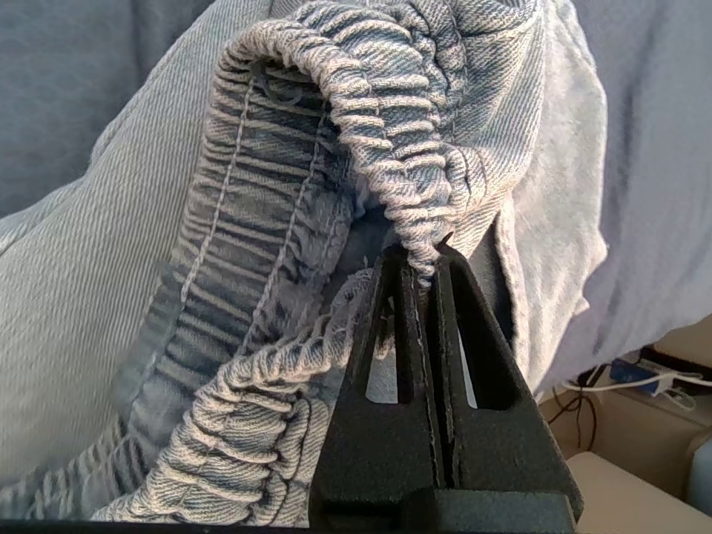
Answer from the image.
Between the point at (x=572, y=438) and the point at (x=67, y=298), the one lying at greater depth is the point at (x=572, y=438).
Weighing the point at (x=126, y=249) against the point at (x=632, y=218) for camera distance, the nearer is the point at (x=126, y=249).
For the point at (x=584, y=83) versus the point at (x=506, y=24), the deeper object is the point at (x=584, y=83).
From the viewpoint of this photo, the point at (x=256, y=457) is 5.6 inches away.
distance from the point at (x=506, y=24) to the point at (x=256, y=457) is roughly 5.8 inches
